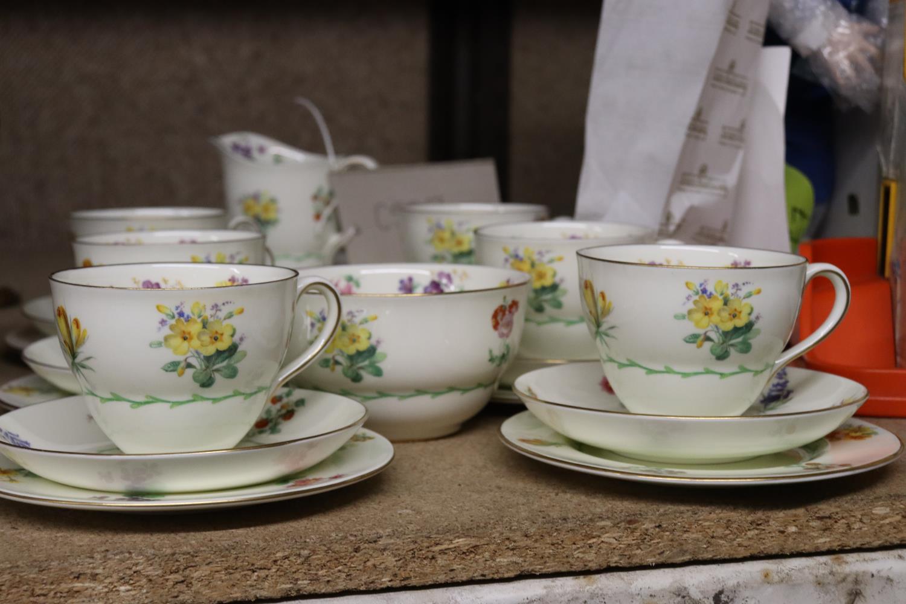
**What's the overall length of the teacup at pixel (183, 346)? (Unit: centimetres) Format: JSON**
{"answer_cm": 10.4}

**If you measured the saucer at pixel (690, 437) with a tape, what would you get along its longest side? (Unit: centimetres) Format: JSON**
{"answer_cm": 12.6}

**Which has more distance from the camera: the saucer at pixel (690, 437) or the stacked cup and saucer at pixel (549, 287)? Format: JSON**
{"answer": "stacked cup and saucer"}

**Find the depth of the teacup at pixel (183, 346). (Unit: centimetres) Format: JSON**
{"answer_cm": 60.5}

